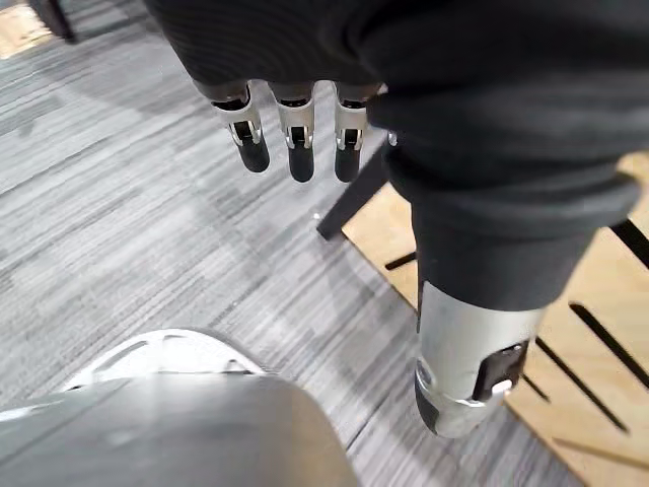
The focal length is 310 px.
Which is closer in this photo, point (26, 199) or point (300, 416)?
point (300, 416)

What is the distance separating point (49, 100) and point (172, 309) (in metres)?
0.470

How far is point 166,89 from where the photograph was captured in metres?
0.656

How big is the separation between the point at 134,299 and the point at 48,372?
15.8 centimetres

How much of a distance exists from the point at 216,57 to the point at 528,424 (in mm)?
890

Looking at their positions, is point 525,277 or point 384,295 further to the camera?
point 384,295

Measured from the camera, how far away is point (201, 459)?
0.142 m

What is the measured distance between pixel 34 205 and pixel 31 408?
51.4 cm

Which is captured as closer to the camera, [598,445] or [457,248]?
[457,248]

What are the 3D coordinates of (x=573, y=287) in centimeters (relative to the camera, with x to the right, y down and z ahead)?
(32.5, 4.7, 41.5)

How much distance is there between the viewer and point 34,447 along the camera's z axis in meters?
0.140

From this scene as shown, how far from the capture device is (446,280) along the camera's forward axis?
0.241 feet

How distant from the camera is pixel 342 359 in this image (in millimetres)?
612

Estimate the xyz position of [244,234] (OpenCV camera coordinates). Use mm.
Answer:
(-179, -36, 620)

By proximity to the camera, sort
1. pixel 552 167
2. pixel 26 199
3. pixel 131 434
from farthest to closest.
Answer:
pixel 26 199
pixel 131 434
pixel 552 167

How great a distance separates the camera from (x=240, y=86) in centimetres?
10.0

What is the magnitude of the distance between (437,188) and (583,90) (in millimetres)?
25

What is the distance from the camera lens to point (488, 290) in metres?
0.069

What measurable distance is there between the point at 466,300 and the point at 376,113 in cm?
4.7

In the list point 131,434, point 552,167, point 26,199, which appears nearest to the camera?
point 552,167

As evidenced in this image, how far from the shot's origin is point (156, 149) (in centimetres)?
61.6

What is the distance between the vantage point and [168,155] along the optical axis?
0.619 meters

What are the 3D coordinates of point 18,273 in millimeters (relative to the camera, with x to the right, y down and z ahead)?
(-515, 34, 498)
